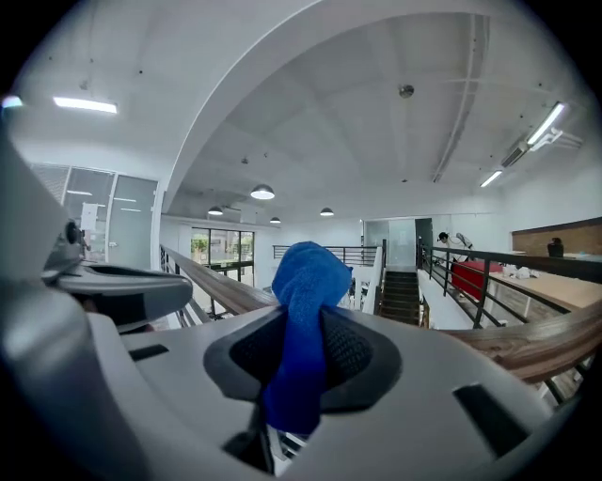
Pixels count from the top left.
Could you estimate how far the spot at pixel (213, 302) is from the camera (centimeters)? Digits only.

562.4

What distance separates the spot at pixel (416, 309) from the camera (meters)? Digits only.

3.317

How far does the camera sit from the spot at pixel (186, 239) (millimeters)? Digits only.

5092

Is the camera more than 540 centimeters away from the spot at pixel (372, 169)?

No.

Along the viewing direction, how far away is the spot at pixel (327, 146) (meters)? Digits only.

3.282

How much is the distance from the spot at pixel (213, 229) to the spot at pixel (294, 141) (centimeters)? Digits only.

558.6

